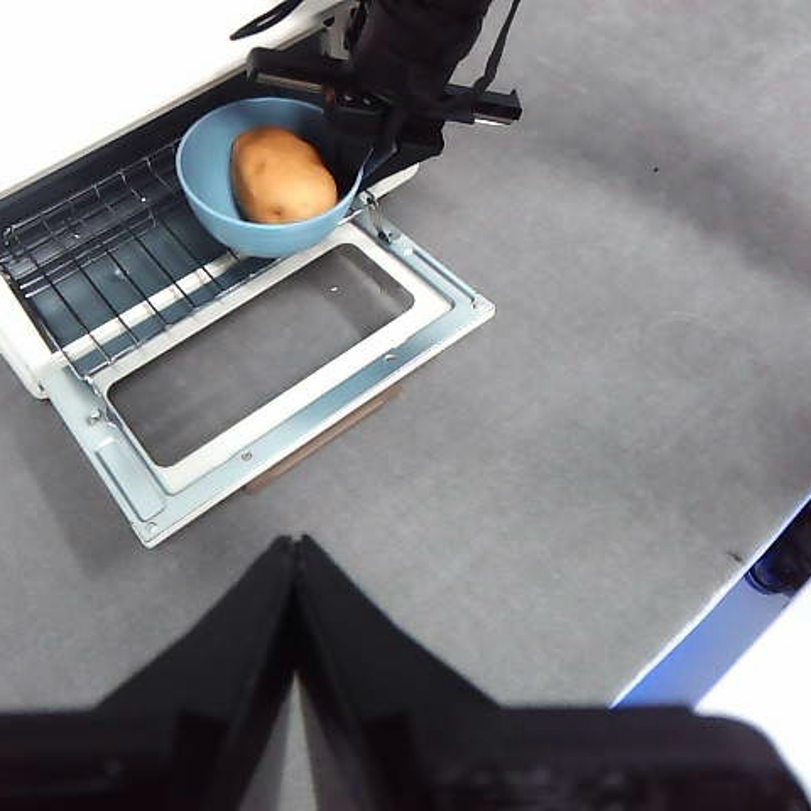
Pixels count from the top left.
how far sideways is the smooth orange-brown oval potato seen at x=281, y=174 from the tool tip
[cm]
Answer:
0.9 cm to the left
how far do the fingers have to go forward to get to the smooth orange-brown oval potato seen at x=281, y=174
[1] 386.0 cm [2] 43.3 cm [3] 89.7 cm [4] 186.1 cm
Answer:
2
